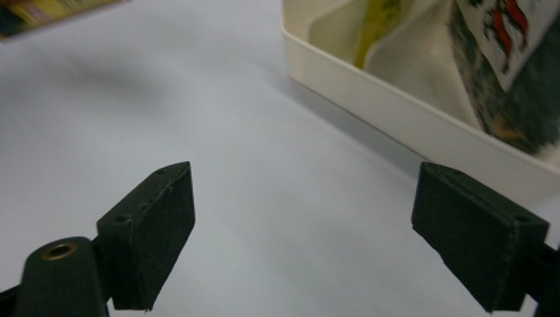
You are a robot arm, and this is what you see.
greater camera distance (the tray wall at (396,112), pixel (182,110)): pixel (182,110)
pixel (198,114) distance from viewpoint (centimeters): 24.3
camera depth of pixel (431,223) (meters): 0.091
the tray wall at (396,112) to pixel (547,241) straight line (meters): 0.116
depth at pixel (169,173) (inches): 3.4
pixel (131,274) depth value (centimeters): 6.4
